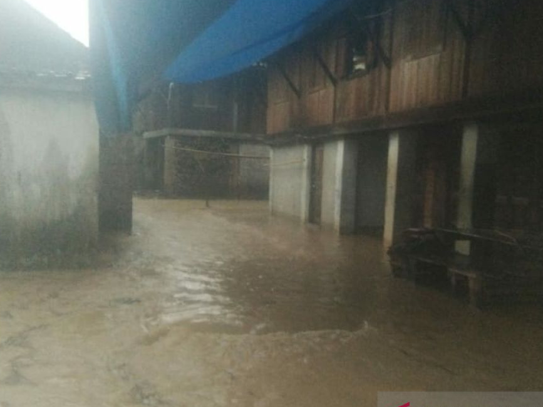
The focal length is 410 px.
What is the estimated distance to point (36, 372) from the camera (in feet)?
11.1

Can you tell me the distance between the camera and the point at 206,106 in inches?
820

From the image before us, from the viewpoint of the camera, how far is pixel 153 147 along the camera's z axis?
22.0 meters

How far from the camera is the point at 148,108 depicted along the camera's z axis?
21537mm

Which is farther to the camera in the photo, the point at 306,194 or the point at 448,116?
the point at 306,194

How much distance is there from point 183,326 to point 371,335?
205cm

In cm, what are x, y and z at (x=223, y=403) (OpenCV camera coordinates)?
(-37, 150, 309)

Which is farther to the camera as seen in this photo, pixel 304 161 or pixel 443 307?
pixel 304 161

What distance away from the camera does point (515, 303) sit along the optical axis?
551 centimetres

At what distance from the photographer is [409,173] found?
30.1ft

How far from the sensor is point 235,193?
2128 centimetres

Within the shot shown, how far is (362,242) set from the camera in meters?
10.1

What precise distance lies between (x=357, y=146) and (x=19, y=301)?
340 inches

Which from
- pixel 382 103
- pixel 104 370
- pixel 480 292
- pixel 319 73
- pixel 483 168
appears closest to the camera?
pixel 104 370

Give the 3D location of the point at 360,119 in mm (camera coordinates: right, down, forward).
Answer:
(2153, -2041, 9895)

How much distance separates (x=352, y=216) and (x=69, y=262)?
731cm

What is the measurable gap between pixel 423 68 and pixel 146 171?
1713cm

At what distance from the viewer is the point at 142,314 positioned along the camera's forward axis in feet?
15.7

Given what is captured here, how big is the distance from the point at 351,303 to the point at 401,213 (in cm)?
428

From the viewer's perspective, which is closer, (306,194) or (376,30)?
(376,30)

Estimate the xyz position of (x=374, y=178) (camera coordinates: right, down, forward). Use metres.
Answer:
(2.93, -0.71, 11.66)

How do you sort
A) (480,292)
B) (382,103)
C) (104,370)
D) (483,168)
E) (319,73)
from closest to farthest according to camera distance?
(104,370) → (480,292) → (483,168) → (382,103) → (319,73)

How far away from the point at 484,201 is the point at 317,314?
161 inches
